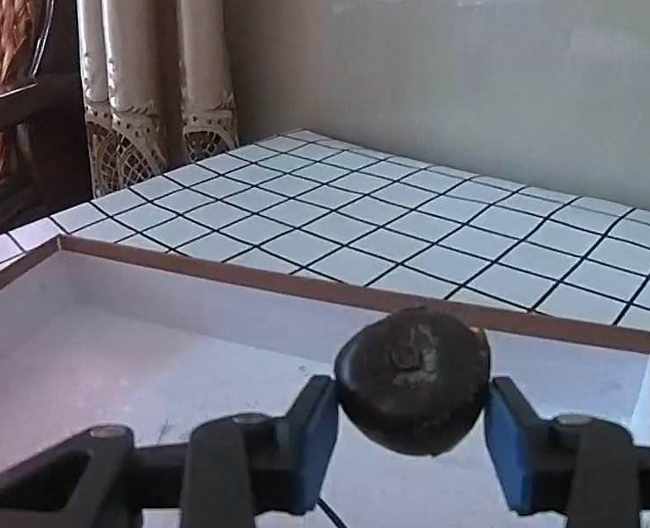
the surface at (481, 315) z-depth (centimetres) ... 28.1
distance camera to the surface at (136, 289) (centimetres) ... 36.1
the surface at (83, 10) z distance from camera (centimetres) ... 70.2
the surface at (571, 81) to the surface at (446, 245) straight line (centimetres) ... 19.4
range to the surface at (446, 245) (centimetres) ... 44.6
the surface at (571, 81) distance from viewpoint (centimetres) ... 50.3
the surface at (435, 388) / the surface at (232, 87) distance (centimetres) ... 72.3
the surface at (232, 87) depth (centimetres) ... 80.1
